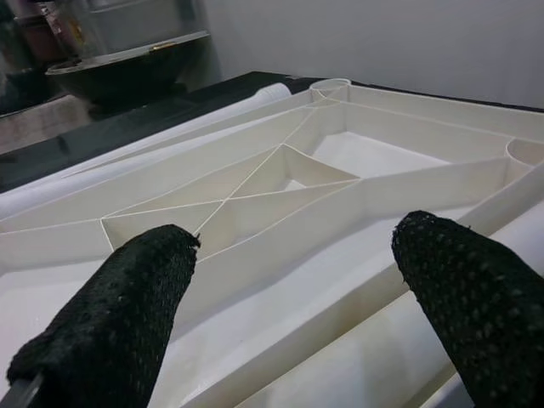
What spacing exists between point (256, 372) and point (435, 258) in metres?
0.079

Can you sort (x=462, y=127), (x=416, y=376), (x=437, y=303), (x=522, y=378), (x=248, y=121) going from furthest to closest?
1. (x=248, y=121)
2. (x=462, y=127)
3. (x=416, y=376)
4. (x=437, y=303)
5. (x=522, y=378)

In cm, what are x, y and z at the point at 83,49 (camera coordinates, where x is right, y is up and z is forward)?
(-43.0, 34.8, 78.1)

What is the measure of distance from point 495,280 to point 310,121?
308 millimetres

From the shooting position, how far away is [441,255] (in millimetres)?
76

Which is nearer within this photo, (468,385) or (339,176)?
(468,385)

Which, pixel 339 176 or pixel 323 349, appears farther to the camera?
pixel 339 176

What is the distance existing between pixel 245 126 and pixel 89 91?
58.0 cm

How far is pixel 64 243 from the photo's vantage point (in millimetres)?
242

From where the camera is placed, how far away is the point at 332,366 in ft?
0.370

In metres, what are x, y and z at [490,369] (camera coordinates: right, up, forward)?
(0.042, -0.032, 0.065)

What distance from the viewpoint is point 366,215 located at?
0.226m

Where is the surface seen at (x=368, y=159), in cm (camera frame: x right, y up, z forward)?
(8.5, 3.8, 30.4)

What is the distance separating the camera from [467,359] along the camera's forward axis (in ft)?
0.232

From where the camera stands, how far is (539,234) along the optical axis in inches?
5.94

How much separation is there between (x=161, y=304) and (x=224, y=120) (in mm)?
328

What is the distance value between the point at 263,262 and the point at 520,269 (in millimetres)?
144

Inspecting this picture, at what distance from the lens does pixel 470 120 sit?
27.1cm

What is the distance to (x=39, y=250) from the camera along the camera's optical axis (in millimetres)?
243

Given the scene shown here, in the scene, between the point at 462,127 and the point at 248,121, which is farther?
the point at 248,121

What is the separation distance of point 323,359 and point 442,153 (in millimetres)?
222

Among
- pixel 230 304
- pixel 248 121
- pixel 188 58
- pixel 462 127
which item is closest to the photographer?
pixel 230 304

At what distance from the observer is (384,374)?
0.364 feet
